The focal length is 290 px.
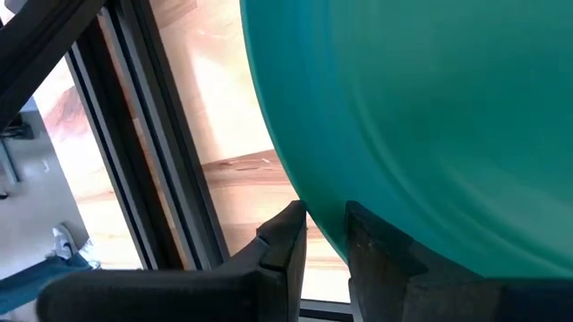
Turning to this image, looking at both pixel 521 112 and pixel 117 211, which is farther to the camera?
pixel 117 211

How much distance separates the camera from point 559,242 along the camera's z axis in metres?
0.099

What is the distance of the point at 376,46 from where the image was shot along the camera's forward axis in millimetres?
109

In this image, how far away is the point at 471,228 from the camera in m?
0.107

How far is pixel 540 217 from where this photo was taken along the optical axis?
0.328 feet

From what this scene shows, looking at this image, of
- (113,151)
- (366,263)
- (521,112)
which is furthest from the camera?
(113,151)

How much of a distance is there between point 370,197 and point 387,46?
0.058 m

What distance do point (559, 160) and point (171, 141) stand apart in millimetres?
181

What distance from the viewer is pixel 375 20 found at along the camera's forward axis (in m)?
0.107

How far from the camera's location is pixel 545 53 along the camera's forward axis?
0.093 m

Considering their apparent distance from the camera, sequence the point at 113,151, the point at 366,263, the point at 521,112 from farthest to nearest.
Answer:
the point at 113,151 → the point at 521,112 → the point at 366,263

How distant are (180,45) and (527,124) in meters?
0.177

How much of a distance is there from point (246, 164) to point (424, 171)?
0.098 metres

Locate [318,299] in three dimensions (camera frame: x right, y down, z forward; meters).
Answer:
(0.017, 0.077, 0.165)

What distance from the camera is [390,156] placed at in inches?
4.46

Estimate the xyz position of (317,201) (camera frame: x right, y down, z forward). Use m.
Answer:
(0.010, 0.014, 0.105)

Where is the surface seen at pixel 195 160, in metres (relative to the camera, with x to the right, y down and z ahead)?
(-0.061, -0.002, 0.188)

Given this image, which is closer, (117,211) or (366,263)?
(366,263)

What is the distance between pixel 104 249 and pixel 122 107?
5.91 inches

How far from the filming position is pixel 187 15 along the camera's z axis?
16.8 cm

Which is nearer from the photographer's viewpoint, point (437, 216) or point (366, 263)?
point (366, 263)

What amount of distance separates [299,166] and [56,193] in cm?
214.9

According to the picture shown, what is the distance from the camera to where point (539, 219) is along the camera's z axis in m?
0.100
